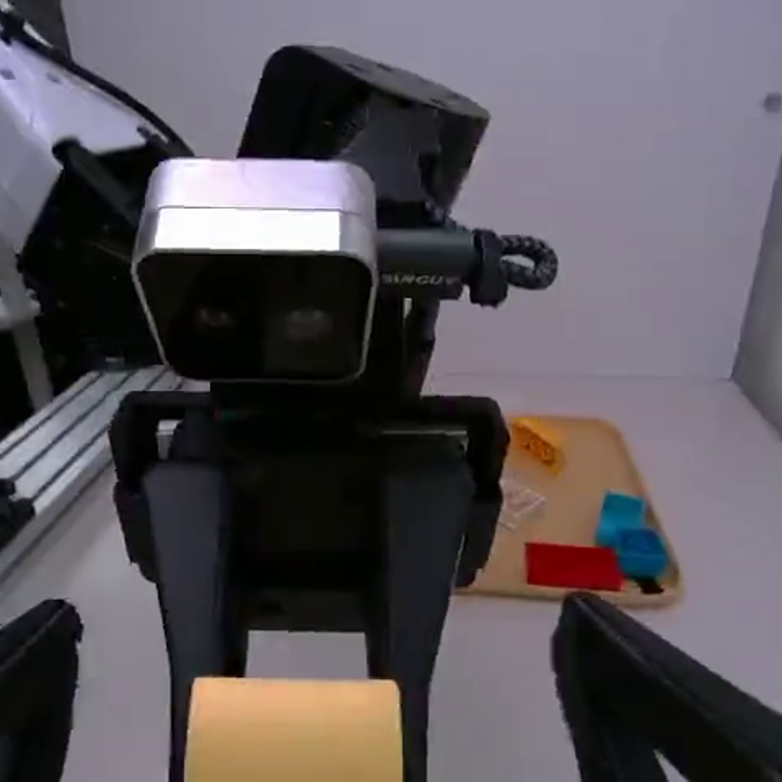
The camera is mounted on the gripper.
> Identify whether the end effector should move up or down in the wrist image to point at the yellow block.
down
